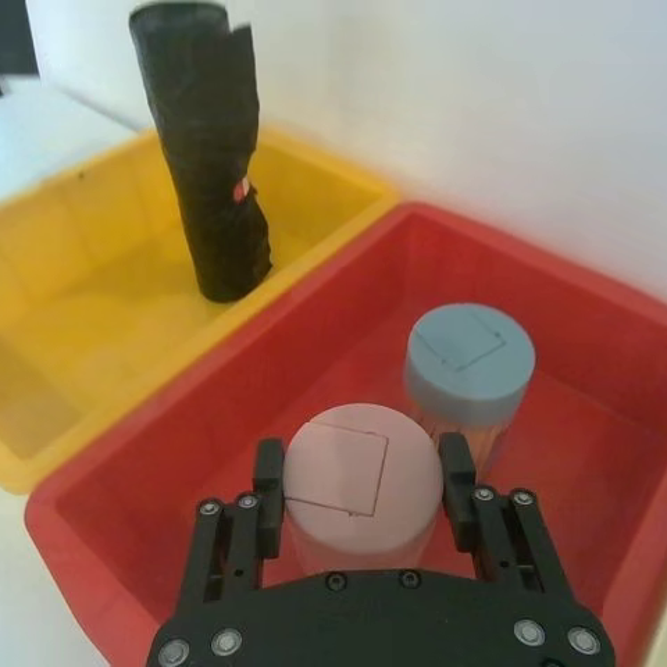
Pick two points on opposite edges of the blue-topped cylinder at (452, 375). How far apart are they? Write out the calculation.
Real span: about 4.6 cm
Endpoints: (407, 354), (517, 407)
Apparent span = sqrt((517 - 407)^2 + (407 - 354)^2) = 122 px
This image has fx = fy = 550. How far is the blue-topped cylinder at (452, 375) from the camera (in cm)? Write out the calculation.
Depth = focal length * real span / apparent span = 550 * 4.6 / 122 = 20.7 cm
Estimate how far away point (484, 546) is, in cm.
14.0
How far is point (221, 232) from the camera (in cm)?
30.3
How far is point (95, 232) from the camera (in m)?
0.351
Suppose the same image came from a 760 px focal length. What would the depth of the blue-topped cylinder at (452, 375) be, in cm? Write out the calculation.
Depth = focal length * real span / apparent span = 760 * 4.6 / 122 = 28.7 cm
